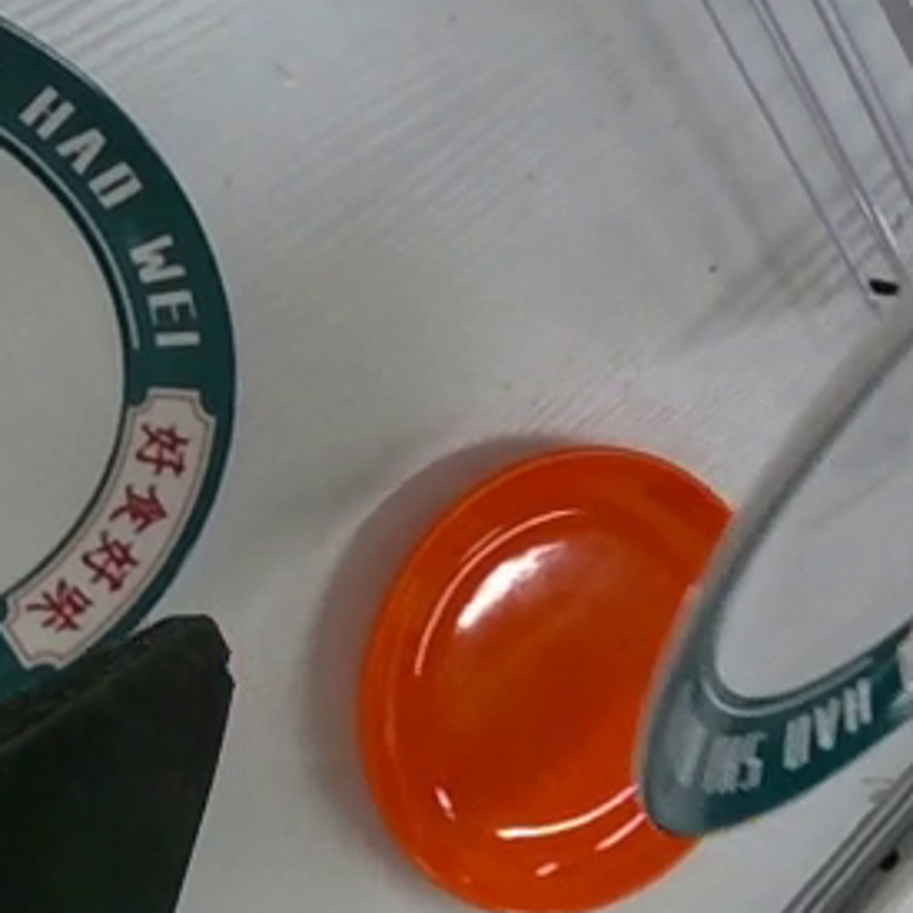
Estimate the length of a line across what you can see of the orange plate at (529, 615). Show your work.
Physical size ≈ 14.3 cm
Opposite edges: (510, 910), (561, 452)
Size in pixels = √((561 − 510)² + (910 − 452)²) = 461 px
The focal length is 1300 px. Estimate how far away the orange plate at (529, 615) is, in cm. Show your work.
Distance from the camera = focal length × physical size / size in pixels = 1300 × 14.3 / 461 = 40.3 cm
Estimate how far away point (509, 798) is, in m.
0.409
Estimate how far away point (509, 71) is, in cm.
39.0
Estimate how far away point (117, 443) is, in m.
0.332
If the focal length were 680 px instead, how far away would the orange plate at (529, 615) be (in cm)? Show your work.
Distance from the camera = focal length × physical size / size in pixels = 680 × 14.3 / 461 = 21.1 cm
